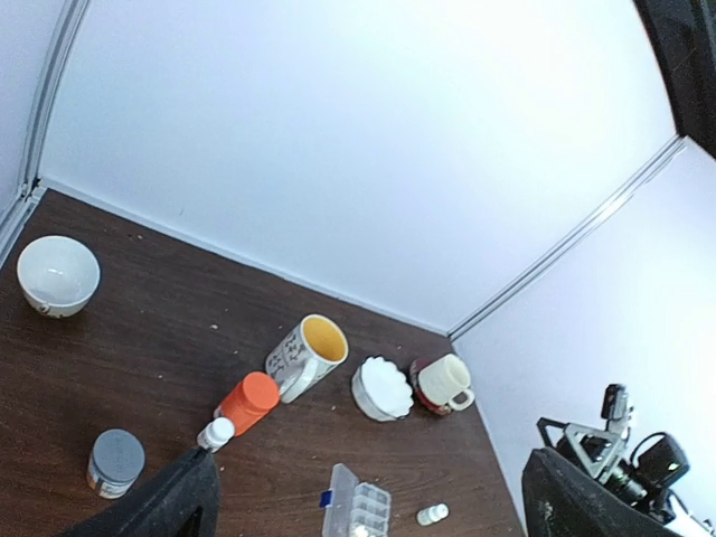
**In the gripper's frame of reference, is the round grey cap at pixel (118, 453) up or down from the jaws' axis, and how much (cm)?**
down 17.2 cm

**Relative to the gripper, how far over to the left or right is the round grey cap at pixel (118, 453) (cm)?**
left 23.4 cm

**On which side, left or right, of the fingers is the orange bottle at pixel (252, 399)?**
left

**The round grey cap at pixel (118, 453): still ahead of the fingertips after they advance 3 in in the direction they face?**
yes

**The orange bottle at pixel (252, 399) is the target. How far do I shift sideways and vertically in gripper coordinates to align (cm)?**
left 14.3 cm / down 21.9 cm

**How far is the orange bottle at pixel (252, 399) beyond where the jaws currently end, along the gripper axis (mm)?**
262 mm

